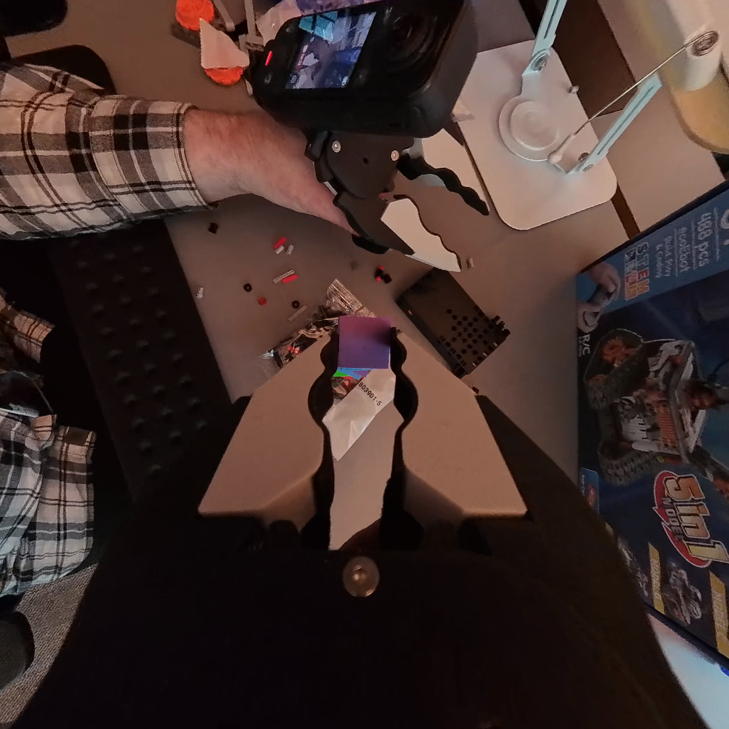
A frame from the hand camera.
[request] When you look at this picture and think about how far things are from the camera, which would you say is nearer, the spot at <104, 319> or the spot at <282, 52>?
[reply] spot at <282, 52>
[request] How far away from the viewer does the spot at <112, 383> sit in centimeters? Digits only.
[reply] 26.6
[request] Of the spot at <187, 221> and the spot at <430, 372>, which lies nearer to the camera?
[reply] spot at <430, 372>
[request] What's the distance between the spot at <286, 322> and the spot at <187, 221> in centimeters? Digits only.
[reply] 14.2
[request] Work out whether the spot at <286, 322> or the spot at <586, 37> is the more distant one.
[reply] spot at <586, 37>
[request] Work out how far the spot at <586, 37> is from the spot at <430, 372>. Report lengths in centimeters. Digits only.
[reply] 59.2
